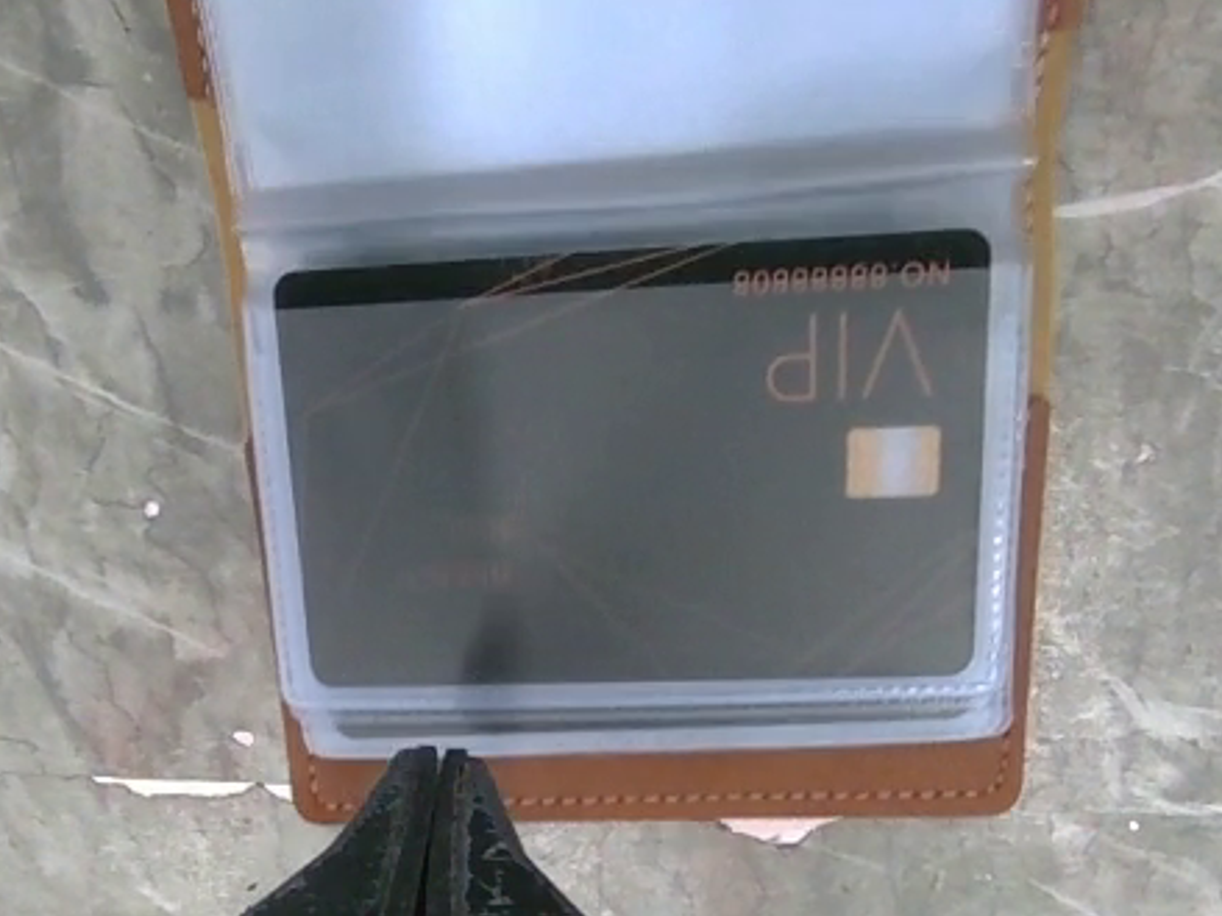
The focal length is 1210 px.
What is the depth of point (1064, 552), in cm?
16.0
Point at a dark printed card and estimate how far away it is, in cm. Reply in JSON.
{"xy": [633, 444], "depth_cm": 14.5}
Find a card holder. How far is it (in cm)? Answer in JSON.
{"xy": [452, 201], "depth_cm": 14.0}
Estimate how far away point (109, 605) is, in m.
0.177
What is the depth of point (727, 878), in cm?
18.0
